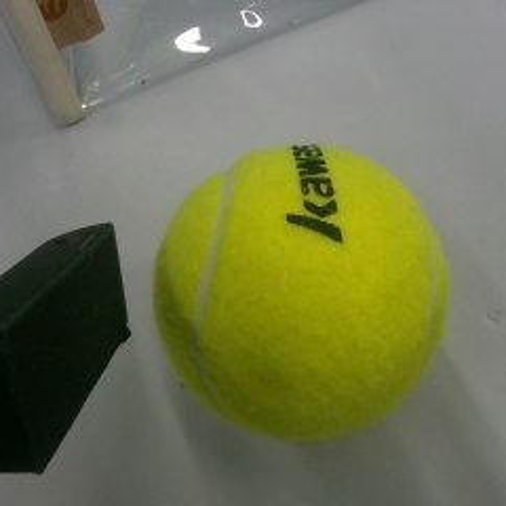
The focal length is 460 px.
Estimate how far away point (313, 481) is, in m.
0.123
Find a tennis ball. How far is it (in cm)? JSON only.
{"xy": [302, 289], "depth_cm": 7.8}
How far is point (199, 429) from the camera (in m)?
0.129
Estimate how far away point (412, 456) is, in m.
0.125
